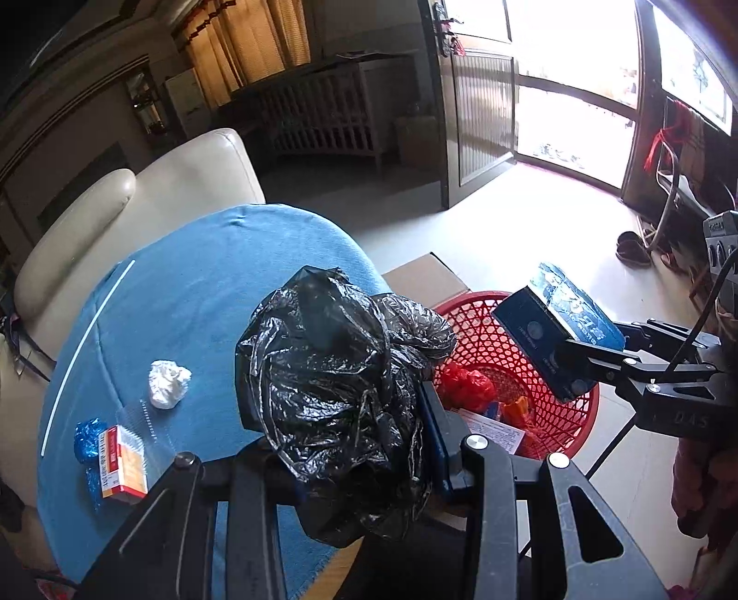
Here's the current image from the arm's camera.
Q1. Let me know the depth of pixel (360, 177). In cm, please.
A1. Roughly 185.7cm

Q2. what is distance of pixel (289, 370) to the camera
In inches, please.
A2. Roughly 3.6in

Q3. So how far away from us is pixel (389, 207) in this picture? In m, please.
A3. Roughly 1.552m

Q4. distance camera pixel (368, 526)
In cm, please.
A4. Roughly 8.2cm

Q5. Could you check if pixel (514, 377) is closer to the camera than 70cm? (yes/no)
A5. Yes

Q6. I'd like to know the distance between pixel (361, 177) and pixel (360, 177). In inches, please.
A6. Roughly 0.5in

